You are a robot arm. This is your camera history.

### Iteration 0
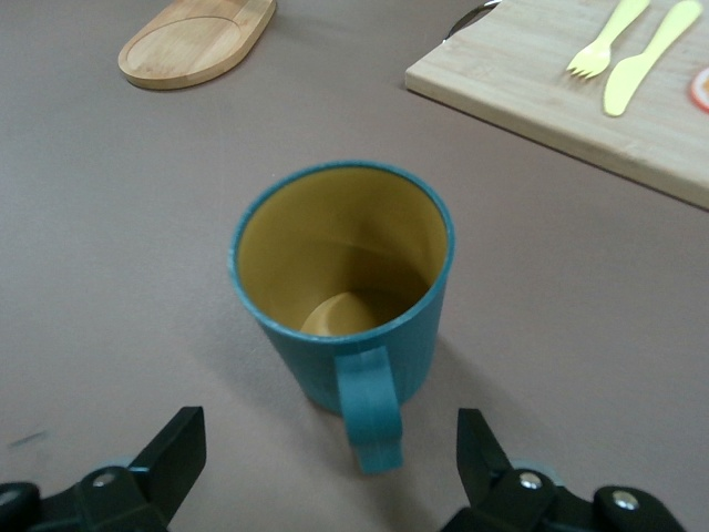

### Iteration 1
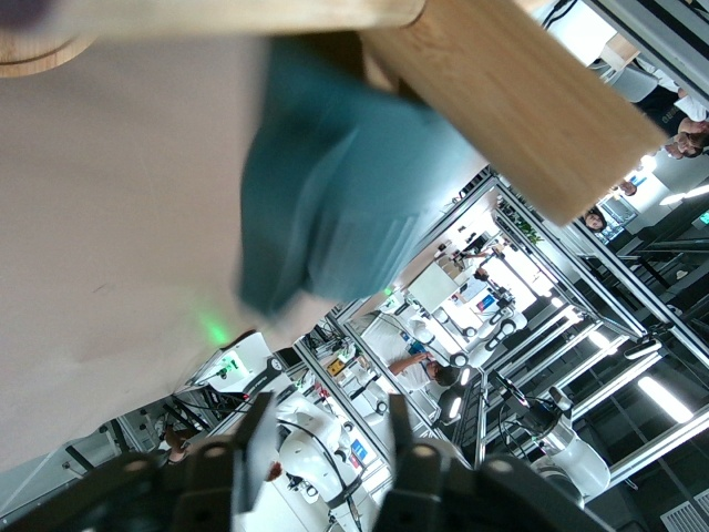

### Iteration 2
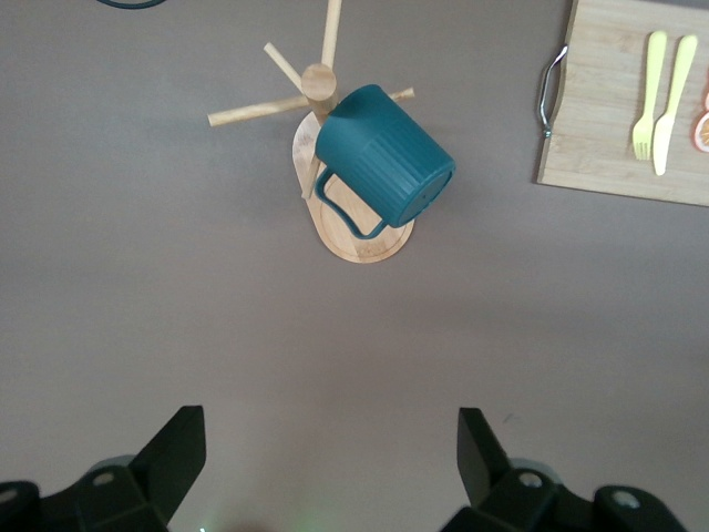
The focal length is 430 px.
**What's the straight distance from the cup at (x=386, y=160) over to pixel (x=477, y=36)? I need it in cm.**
33 cm.

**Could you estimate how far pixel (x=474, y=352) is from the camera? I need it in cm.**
64 cm.

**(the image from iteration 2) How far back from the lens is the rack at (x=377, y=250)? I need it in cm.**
60 cm.

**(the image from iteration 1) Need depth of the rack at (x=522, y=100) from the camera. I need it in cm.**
8 cm.

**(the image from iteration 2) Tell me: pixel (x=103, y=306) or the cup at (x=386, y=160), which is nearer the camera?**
The cup at (x=386, y=160).

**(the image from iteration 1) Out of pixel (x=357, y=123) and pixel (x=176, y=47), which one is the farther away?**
Pixel (x=176, y=47).

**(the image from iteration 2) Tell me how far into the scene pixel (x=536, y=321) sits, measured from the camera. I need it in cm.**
64 cm.

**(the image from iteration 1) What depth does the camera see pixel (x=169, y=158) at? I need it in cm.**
43 cm.

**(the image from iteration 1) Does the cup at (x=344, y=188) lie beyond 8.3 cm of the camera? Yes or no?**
Yes.

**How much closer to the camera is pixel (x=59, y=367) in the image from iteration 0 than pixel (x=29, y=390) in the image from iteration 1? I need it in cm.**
36 cm.

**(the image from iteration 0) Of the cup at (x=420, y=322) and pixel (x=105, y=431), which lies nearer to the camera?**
The cup at (x=420, y=322).

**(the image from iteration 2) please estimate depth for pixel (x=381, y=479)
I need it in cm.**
68 cm.

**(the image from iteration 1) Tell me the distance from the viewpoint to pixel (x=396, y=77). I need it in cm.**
10 cm.

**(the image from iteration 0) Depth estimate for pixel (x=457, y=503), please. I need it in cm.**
19 cm.

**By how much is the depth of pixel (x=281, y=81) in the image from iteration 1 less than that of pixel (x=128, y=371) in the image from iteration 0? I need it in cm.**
14 cm.

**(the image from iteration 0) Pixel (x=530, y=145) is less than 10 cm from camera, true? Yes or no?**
No.

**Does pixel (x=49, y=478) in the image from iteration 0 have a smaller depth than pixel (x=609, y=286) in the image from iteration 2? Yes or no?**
Yes.

